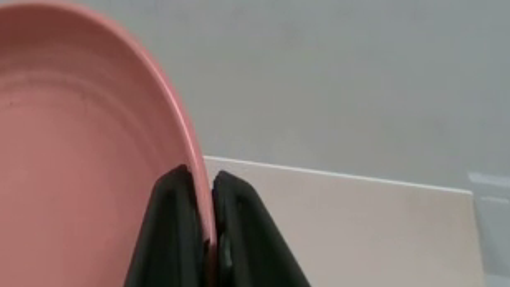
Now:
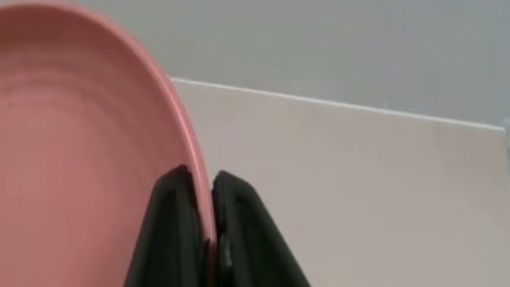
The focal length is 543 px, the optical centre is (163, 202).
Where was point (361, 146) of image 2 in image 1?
[335, 213]
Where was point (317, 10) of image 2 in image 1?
[287, 85]
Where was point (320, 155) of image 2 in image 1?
[296, 222]
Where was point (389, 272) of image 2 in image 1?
out of view
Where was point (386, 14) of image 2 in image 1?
[352, 87]
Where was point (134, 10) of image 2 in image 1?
hidden
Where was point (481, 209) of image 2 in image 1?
[451, 273]
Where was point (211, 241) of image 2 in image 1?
on the gripper
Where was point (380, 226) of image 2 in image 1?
out of view
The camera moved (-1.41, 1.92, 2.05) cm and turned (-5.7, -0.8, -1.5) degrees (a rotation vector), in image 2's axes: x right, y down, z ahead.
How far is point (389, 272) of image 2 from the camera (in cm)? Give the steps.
Match in image 1: out of view, so can't triangulate
Depth ≈ 48.1 cm
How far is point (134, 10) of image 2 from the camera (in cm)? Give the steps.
Match in image 1: hidden, so can't triangulate
Depth ≈ 78.2 cm
